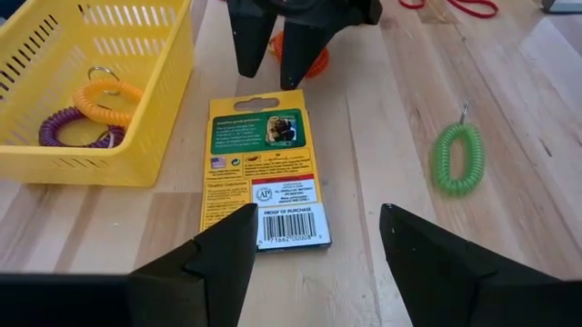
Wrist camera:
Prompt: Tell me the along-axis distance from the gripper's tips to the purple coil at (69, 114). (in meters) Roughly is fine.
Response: Looks like 0.11 meters.

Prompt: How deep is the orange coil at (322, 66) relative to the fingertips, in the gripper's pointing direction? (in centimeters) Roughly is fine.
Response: Approx. 17 centimeters.

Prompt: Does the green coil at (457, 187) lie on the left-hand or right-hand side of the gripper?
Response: That's right.

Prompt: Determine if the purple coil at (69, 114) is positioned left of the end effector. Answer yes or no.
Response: yes

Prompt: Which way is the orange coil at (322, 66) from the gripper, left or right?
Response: From what I can see, right.

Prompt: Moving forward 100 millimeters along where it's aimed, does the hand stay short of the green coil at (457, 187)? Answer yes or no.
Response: no

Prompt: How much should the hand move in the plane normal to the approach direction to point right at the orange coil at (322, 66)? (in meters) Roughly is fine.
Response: Move the gripper 0.02 meters right and 0.05 meters up.

